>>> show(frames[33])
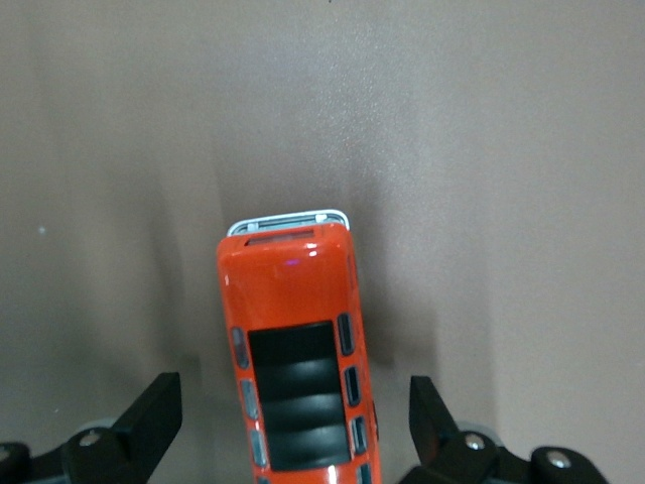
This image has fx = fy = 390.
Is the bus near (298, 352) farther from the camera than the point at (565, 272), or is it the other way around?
The point at (565, 272).
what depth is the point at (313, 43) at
Approx. 16.5 cm.
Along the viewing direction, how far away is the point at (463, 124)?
Approx. 17.1 cm.
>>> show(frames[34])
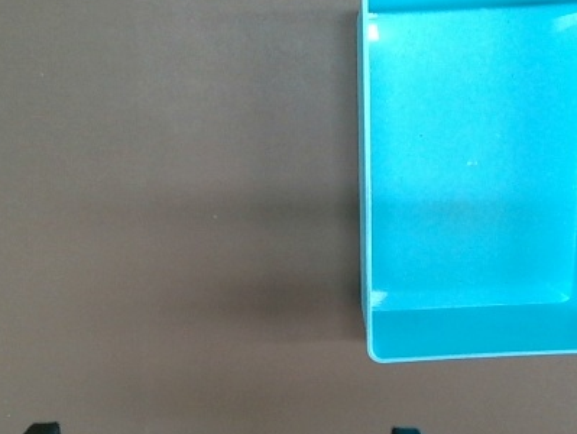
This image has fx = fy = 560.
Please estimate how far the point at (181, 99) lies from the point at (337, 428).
Approx. 39.3 cm.
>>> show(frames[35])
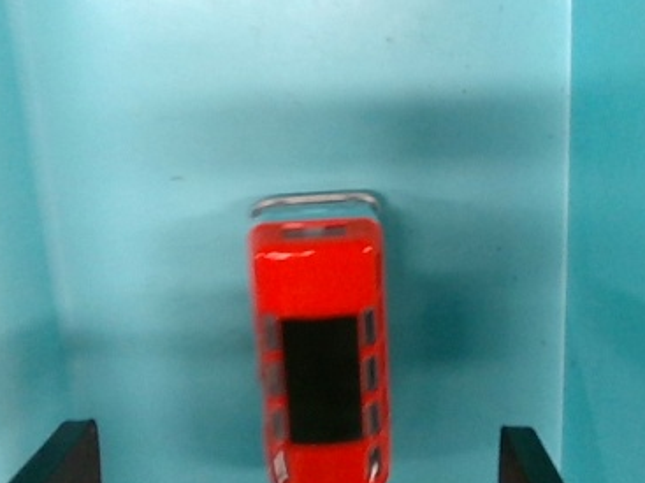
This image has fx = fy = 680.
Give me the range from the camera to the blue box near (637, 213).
Approx. 22.9 cm.
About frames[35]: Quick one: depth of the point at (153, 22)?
Approx. 26.8 cm.
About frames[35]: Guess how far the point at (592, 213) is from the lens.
Approx. 26.3 cm.
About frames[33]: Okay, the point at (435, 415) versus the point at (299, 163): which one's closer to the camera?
The point at (435, 415).
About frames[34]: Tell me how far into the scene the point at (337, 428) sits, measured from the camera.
Approx. 61.8 cm.
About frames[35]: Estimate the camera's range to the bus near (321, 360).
Approx. 24.2 cm.
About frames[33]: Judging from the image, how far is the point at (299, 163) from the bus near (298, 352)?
Approx. 8.3 cm.
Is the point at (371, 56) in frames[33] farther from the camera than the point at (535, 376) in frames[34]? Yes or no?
No.
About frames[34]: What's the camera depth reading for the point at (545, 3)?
Approx. 53.8 cm.
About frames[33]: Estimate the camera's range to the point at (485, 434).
Approx. 10.6 cm.
